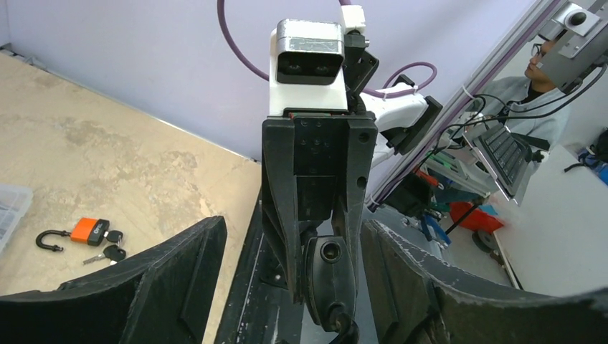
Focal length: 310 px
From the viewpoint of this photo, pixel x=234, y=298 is 560 millimeters away.
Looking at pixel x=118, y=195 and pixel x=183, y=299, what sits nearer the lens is pixel x=183, y=299.
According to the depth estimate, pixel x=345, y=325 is 166 millimeters from the camera.
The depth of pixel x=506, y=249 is 2654 millimeters.
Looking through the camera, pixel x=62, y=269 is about 469 millimeters away.
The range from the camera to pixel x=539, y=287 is 2313 millimeters.
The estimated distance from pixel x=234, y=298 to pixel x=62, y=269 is 271 millimeters.
